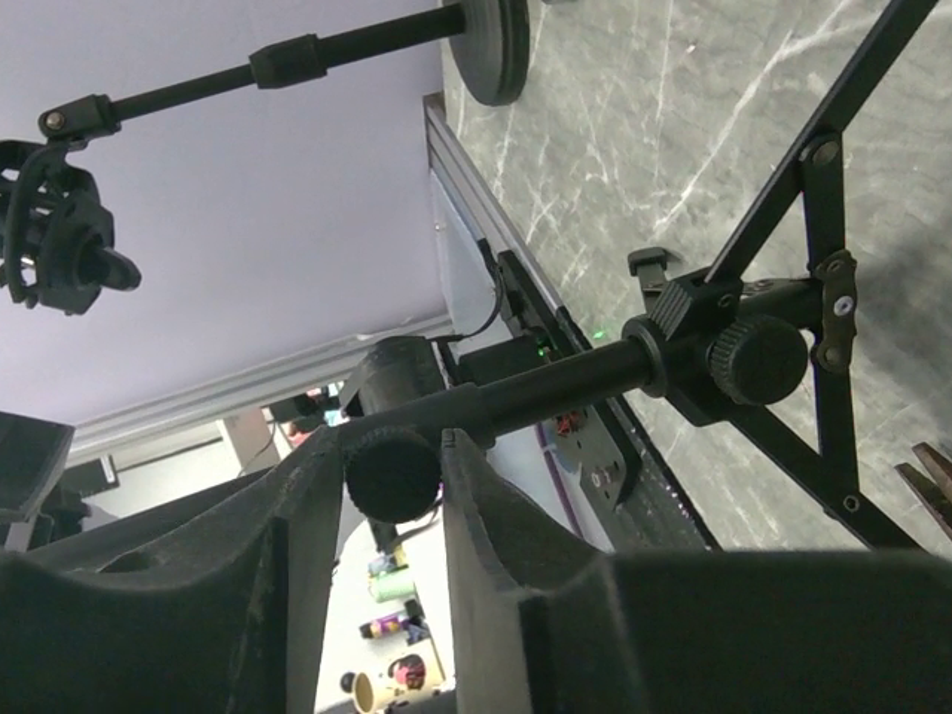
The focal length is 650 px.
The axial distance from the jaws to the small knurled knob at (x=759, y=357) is 20 millimetres.
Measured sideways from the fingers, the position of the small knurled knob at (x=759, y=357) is 91 millimetres to the right.
